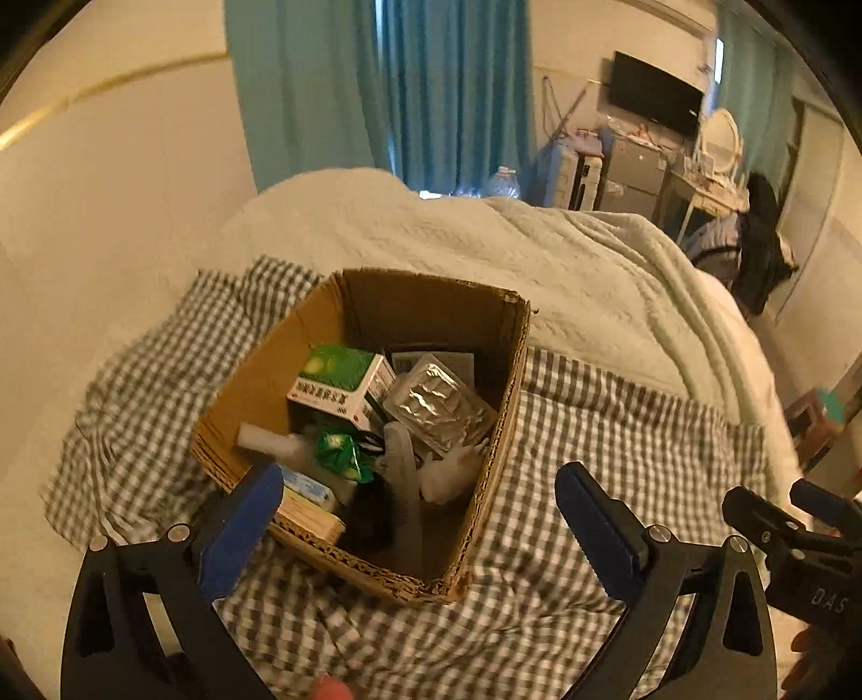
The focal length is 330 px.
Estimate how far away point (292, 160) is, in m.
0.961
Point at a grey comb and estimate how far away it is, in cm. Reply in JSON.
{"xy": [402, 485], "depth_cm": 28.6}
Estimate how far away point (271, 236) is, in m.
0.566
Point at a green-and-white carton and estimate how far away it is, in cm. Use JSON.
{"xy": [340, 380], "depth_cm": 30.9}
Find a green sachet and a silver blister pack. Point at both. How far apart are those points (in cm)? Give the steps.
Green sachet: at (337, 450), depth ≈ 26.2 cm
Silver blister pack: at (439, 401), depth ≈ 29.3 cm
Difference across the image ≈ 9.4 cm
Depth difference = 29.3 - 26.2 = 3.1 cm
Total distance = sqrt(difference across the image^2 + depth difference^2) = sqrt(9.4^2 + 3.1^2) = 9.9 cm
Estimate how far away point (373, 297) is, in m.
0.370
